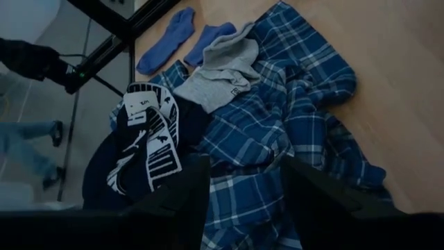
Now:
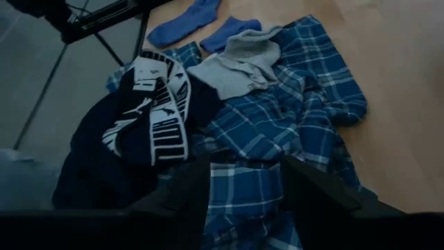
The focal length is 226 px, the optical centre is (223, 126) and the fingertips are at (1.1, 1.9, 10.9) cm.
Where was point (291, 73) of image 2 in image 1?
[272, 66]
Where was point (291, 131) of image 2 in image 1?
[277, 129]
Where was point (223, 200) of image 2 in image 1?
[228, 212]
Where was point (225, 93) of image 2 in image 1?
[210, 106]
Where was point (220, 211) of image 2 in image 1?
[228, 223]
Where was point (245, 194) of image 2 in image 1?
[246, 201]
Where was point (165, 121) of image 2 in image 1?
[160, 149]
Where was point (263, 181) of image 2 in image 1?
[260, 185]
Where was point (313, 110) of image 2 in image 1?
[298, 99]
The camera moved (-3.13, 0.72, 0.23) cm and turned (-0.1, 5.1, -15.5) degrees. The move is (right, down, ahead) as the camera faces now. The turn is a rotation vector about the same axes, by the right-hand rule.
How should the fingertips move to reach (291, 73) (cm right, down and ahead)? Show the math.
Same point in image 1: (272, 66)
Lens distortion: small
Corrected for the turn = (272, 66) rotated by (0.1, -5.1, 15.5) degrees = (265, 79)
Shift in x = 265 - 291 = -26 px
Pixels from centre = 265 - 223 = 42 px
Depth = (focal length · move right - pixels from centre · move ahead) / shift = (226 · (-3.13) - 42 · 0.23) / (-26) = (-707.38 - 9.66) / (-26) = -717.04 / (-26) = 27.6 cm
Right of the camera = (x - centre x) · depth / focal length = (291 - 223) · 27.6 / 226 = 8.3 cm
Down from the camera = (y - centre y) · depth / focal length = (73 - 126) · 27.6 / 226 = -6.5 cm
From the fingertips = (right, down, depth) - fingertips = (8.3, -6.5, 27.6) - (1.1, 1.9, 10.9) = (7.2, -8.4, 16.7) cm
Between the fingers? no
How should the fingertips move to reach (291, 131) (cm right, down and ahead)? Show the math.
Same point in image 1: (277, 129)
Lens distortion: small
Corrected for the turn = (277, 129) rotated by (0.1, -5.1, 15.5) degrees = (254, 140)
Shift in x = 254 - 291 = -37 px
Pixels from centre = 254 - 223 = 31 px
Depth = (focal length · move right - pixels from centre · move ahead) / shift = (226 · (-3.13) - 31 · 0.23) / (-37) = (-707.38 - 7.13) / (-37) = -714.51 / (-37) = 19.3 cm
Right of the camera = (x - centre x) · depth / focal length = (291 - 223) · 19.3 / 226 = 5.8 cm
Down from the camera = (y - centre y) · depth / focal length = (131 - 126) · 19.3 / 226 = 0.4 cm
From the fingertips = (right, down, depth) - fingertips = (5.8, 0.4, 19.3) - (1.1, 1.9, 10.9) = (4.7, -1.5, 8.4) cm
Between the fingers? no
